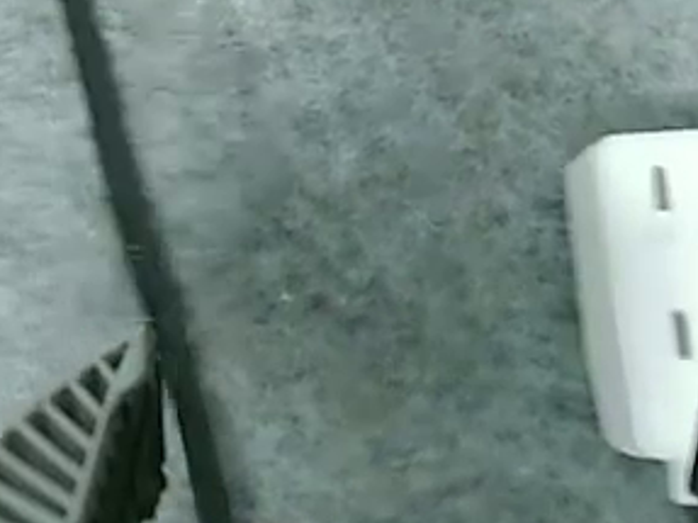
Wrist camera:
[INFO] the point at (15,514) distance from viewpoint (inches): 3.9
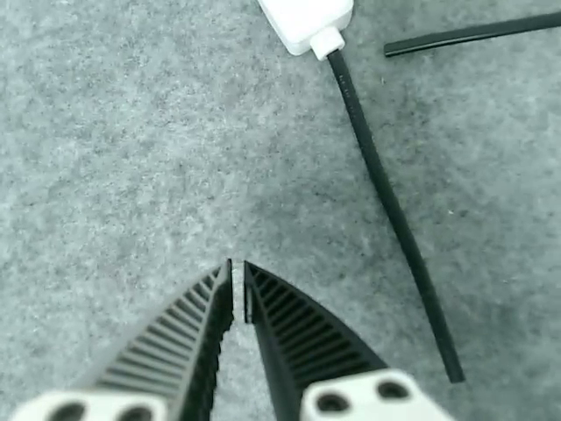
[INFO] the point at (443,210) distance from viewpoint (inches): 5.9
